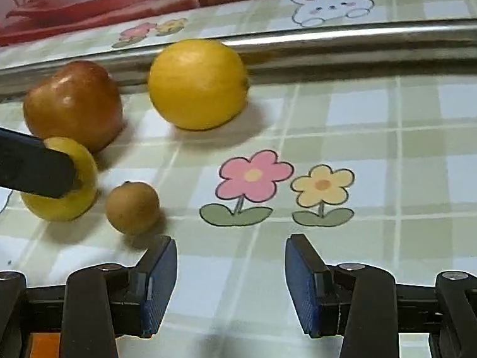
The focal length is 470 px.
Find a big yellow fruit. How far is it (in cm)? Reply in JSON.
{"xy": [196, 83], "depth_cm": 26.5}
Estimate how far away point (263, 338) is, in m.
0.17
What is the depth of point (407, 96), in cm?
26.2
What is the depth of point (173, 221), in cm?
24.1
